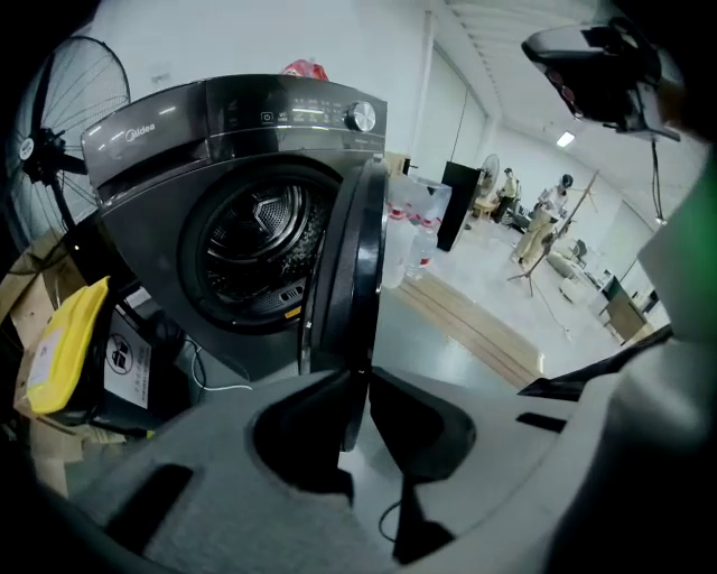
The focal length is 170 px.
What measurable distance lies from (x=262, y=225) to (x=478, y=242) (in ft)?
9.96

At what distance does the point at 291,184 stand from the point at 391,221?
0.73m

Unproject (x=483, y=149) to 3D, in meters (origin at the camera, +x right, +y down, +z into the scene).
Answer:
(3.242, -3.511, 3.022)

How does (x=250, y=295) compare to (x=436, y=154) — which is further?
(x=436, y=154)

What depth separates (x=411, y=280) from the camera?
132.5 centimetres

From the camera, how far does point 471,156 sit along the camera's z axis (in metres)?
2.88

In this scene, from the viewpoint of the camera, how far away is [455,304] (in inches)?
47.41

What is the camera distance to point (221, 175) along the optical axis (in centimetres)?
19.3

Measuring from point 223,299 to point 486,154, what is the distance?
5.80 metres

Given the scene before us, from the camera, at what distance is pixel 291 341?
23.74 inches

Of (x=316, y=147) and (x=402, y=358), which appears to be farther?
(x=402, y=358)

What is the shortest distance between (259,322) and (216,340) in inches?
5.32

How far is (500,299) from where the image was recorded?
1.47 meters

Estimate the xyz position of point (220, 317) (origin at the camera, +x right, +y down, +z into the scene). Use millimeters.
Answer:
(-355, 83, 362)

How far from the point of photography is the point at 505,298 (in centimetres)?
148.0

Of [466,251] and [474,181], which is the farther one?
[466,251]

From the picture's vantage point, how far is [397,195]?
145.0 centimetres
